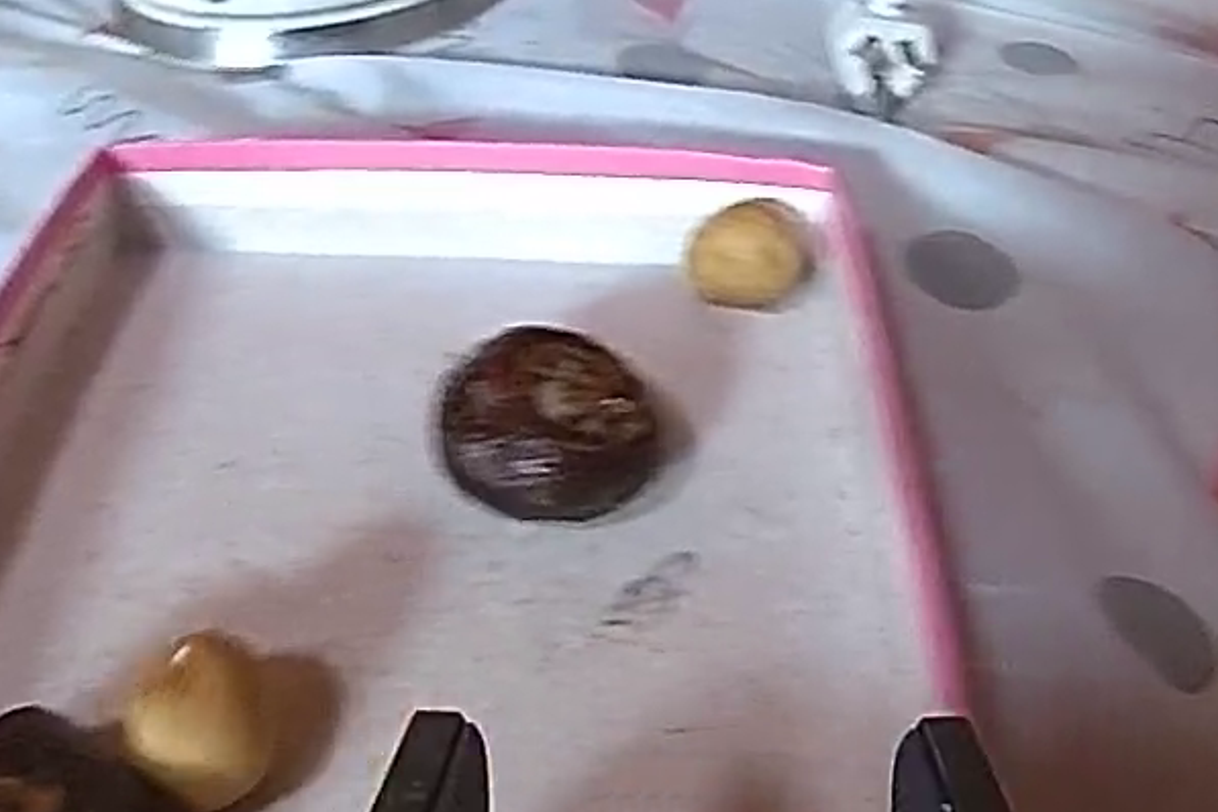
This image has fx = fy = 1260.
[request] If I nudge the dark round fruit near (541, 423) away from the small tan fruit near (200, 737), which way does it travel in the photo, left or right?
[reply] Right.
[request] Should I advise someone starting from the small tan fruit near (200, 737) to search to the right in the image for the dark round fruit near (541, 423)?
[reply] Yes.
